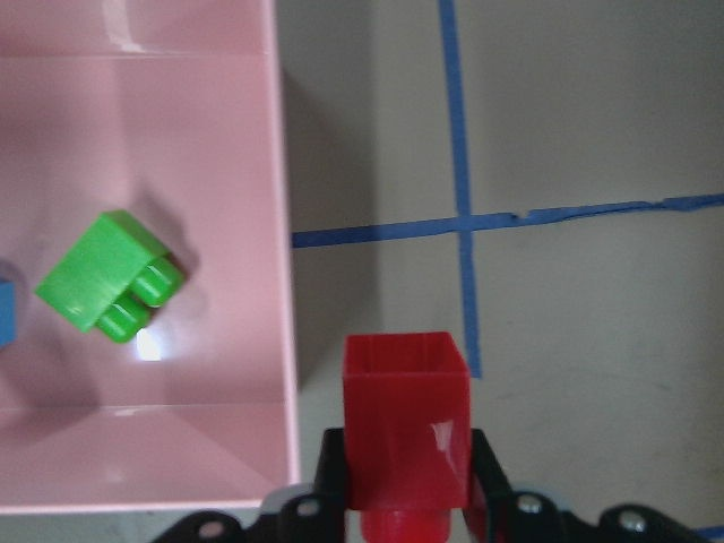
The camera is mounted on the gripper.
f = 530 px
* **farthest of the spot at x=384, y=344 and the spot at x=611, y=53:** The spot at x=611, y=53
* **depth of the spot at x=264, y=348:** 14 inches
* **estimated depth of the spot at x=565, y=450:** 14 inches
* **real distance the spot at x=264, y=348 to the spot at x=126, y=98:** 7 inches
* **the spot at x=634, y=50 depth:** 13 inches
